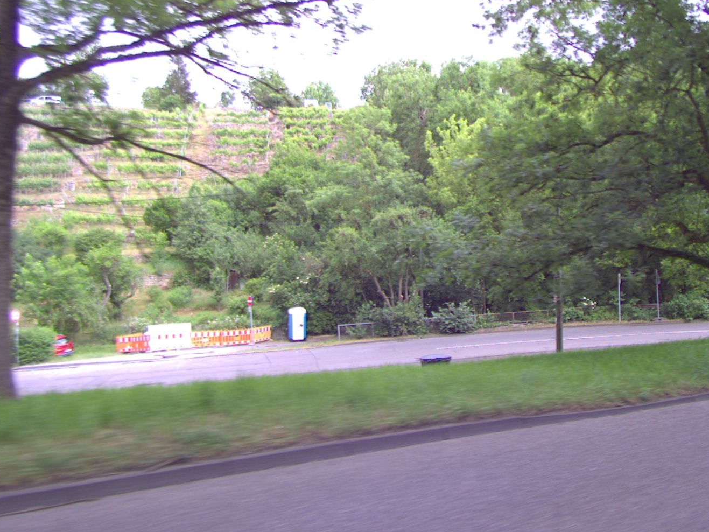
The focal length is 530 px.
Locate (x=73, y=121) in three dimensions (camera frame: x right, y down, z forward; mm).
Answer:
(-3905, -1940, 7847)

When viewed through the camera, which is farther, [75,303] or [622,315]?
[75,303]

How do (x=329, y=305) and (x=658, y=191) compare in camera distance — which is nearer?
(x=658, y=191)

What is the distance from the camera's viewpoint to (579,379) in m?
6.70

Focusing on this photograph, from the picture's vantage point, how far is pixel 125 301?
4230cm

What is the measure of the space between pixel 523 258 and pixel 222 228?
4218cm

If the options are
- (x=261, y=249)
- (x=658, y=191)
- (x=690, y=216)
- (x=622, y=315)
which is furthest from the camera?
(x=261, y=249)

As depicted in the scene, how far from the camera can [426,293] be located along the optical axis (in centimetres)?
4204

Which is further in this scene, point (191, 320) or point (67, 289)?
point (191, 320)

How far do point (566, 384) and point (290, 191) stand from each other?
1833 inches

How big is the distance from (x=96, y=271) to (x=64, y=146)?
3448 centimetres

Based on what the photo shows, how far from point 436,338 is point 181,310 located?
24496 millimetres

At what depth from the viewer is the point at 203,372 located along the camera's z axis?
23.8 meters

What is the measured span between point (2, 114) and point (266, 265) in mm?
39723

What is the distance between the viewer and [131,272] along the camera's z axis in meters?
42.4

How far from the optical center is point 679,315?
97.7 feet

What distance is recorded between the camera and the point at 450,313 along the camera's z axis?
3040 cm

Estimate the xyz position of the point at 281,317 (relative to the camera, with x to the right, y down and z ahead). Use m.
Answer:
(-5.14, 3.55, 38.48)

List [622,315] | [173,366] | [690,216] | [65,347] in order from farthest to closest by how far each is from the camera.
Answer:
[65,347]
[622,315]
[173,366]
[690,216]

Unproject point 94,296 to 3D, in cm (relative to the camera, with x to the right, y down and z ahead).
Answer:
(-1776, 205, 3816)

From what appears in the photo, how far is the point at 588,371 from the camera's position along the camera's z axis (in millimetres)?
7114

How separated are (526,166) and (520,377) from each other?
18.1ft

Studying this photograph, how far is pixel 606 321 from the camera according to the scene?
97.7 feet
